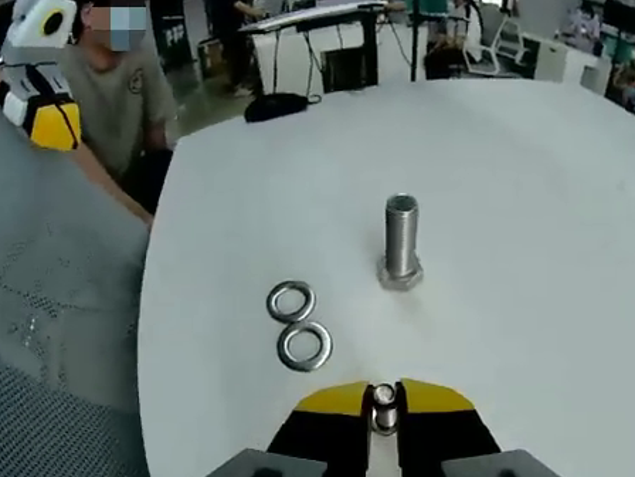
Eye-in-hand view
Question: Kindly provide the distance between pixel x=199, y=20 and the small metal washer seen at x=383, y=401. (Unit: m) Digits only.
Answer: 5.398

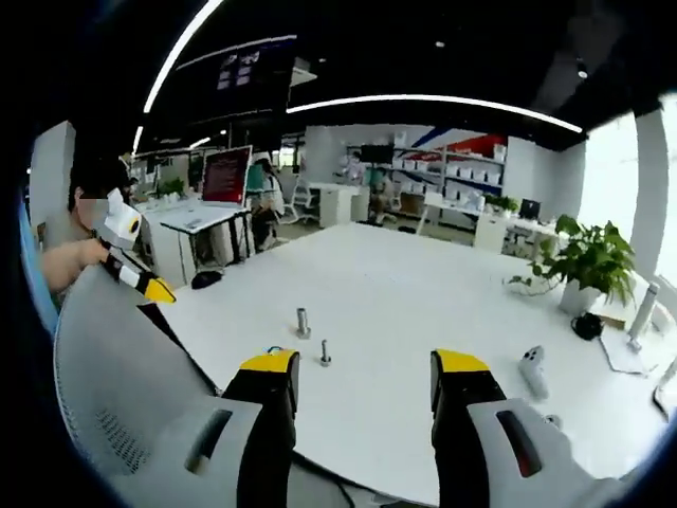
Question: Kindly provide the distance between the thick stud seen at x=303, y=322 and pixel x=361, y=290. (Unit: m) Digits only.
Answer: 0.247

